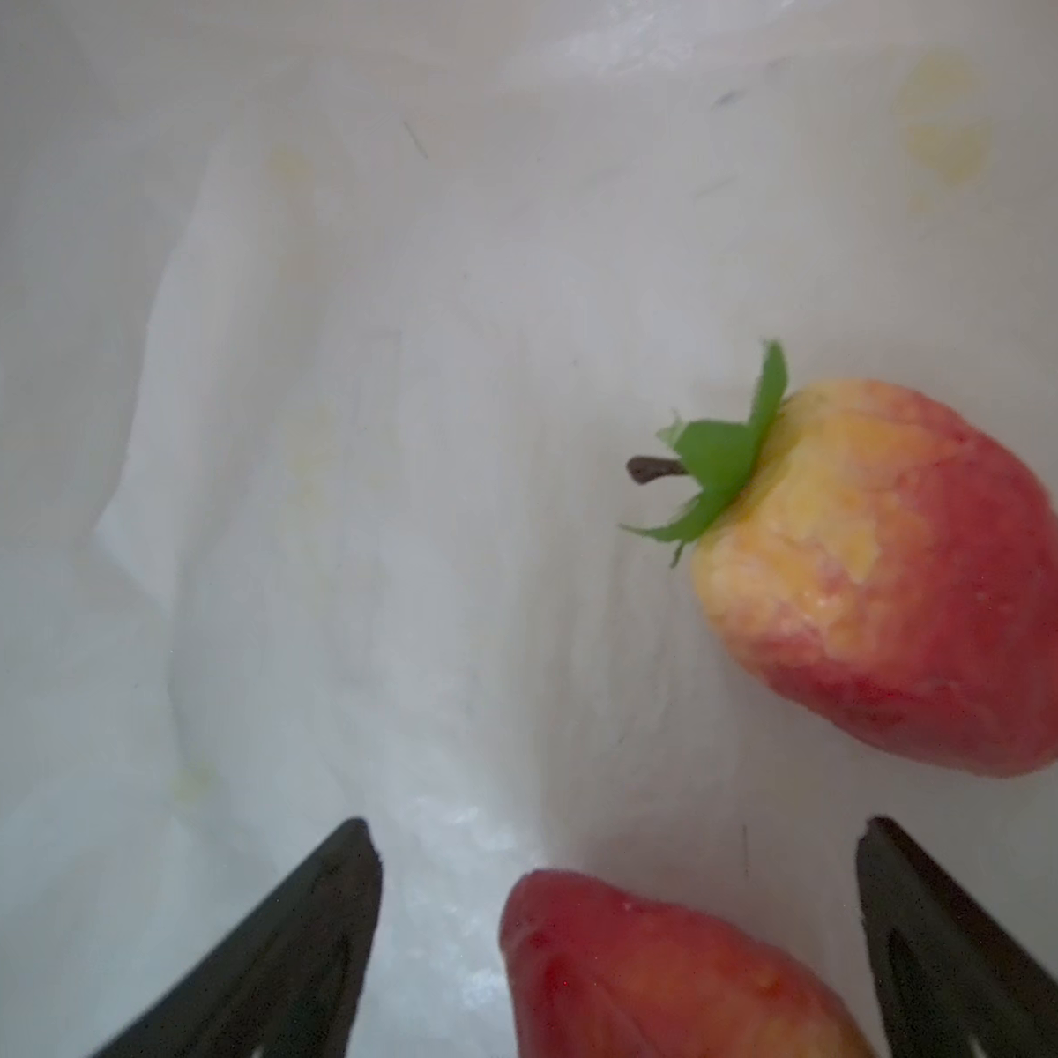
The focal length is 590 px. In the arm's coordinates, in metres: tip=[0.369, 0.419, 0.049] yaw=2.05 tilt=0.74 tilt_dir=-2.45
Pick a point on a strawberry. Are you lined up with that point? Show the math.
Strawberry: pixel (915, 587)
Where the gripper would land if lowered vertically: (641, 804)
Error right in the picture ≈ 0.047 m
Error up in the picture ≈ 0.036 m
Picture right, in the arm's axes = (cos(yaw), sin(yaw)) = (cos(2.05), sin(2.05)) = (-0.461, 0.887)
Picture up, in the arm's axes = (-sin(yaw), cos(yaw)) = (-0.887, -0.461)
Move = error right × picture right + error up × picture up = 0.047 × (-0.461, 0.887) + 0.036 × (-0.887, -0.461) = (-0.054, 0.025) m
New position = tip + move = (0.369, 0.419) + (-0.054, 0.025) = (0.315, 0.444) m
Distance to move = √((-0.054)² + 0.025²) = 0.060 m
Lined up (within 0.02 m)? 0.060 ≥ 0.02, so no
